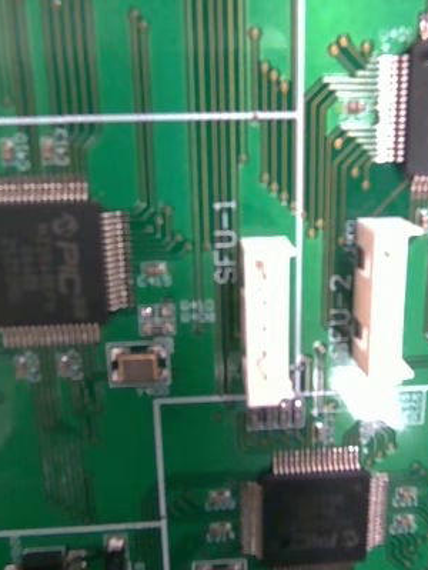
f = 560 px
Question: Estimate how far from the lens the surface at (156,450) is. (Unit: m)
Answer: 0.05 m.

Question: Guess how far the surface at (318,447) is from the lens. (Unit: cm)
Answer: I'd estimate 5 cm.

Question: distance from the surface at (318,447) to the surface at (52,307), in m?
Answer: About 0.03 m.

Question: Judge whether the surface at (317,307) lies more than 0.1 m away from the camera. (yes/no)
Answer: No.

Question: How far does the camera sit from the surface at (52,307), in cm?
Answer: The depth is 5 cm.

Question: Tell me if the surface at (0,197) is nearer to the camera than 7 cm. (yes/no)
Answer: Yes.

